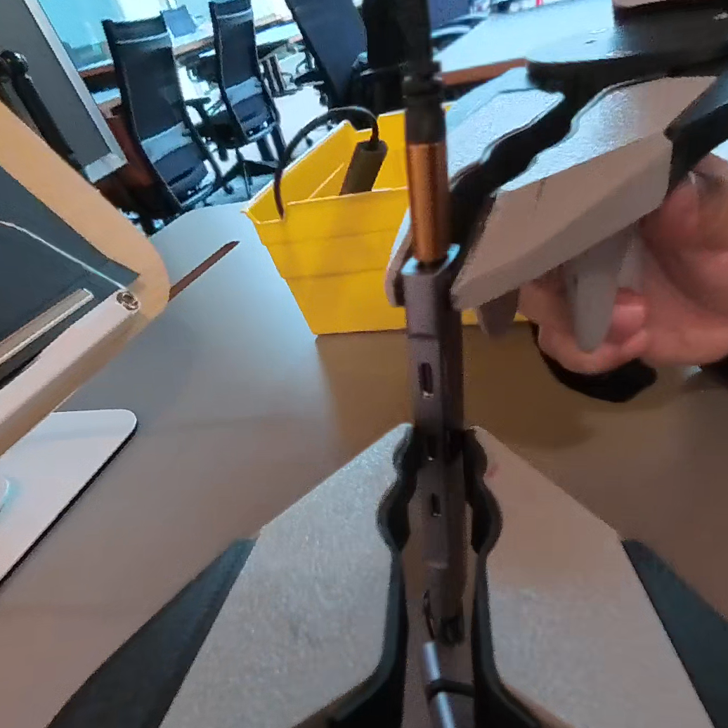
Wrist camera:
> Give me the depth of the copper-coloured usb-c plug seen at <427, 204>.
Close to 4.6 inches.
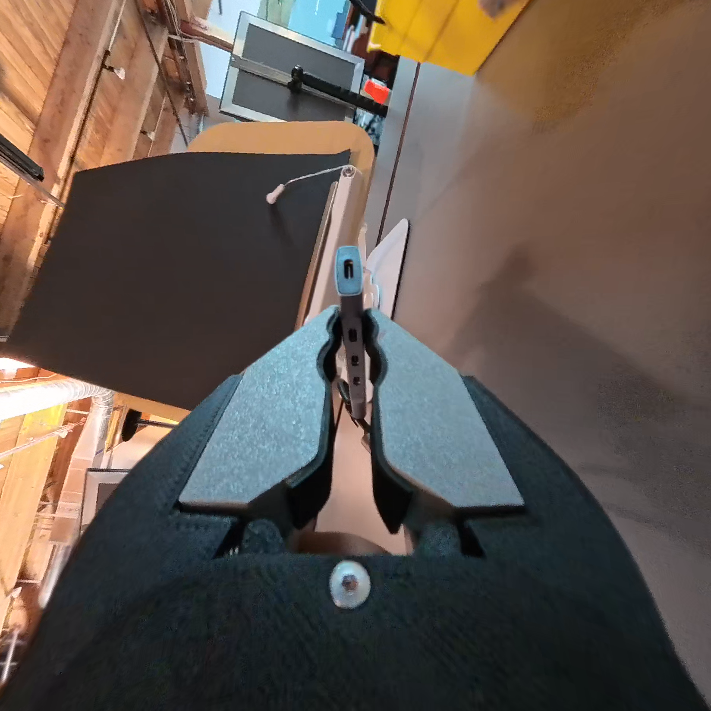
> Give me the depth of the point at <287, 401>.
Close to 3.4 inches.
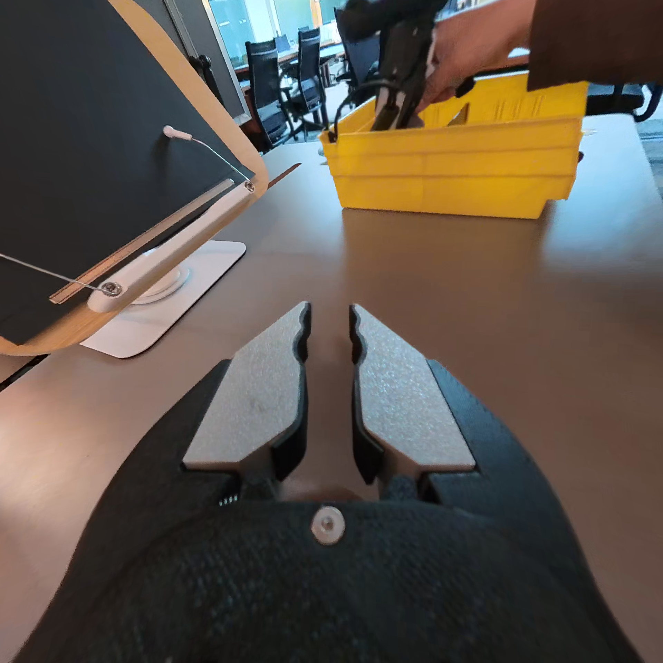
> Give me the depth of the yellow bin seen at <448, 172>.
Close to 12.7 inches.
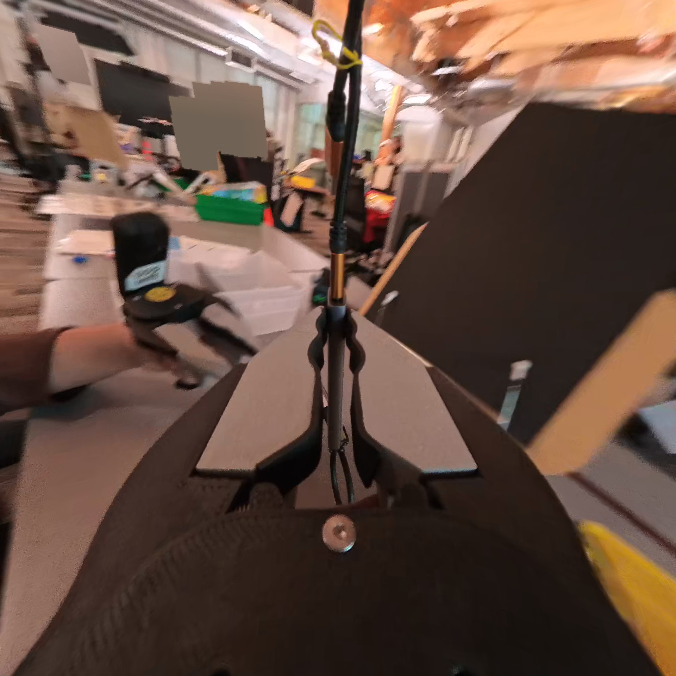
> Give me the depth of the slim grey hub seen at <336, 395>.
Close to 6.2 inches.
